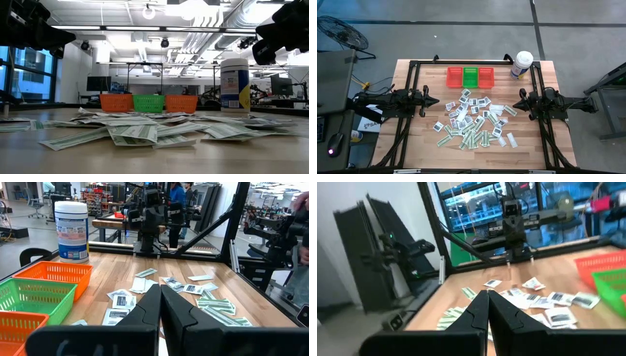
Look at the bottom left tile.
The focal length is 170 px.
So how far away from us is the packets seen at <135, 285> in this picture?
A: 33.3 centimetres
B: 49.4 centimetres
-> B
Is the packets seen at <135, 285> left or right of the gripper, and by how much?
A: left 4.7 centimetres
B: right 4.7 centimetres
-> A
